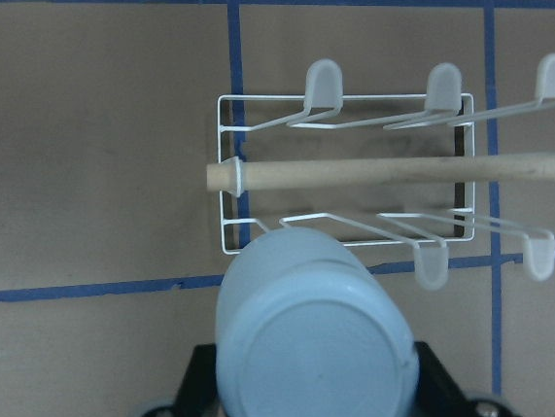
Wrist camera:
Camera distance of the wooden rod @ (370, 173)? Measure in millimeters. 227
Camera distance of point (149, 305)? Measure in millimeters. 388
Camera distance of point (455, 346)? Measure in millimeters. 433
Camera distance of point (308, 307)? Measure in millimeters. 132
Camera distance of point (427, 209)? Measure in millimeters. 418
